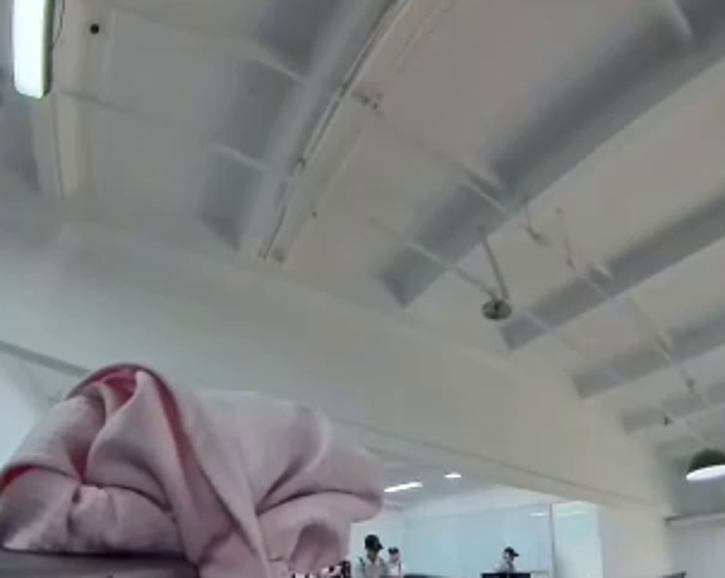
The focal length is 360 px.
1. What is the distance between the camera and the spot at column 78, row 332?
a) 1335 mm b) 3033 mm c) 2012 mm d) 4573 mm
c
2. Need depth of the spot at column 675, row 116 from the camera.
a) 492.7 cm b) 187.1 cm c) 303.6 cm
b
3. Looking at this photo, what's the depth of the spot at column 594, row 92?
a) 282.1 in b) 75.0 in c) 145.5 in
b
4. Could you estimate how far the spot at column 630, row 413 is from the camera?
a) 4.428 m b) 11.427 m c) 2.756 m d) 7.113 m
a
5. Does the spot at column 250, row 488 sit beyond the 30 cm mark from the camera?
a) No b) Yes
a
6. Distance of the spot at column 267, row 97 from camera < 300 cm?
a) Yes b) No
a
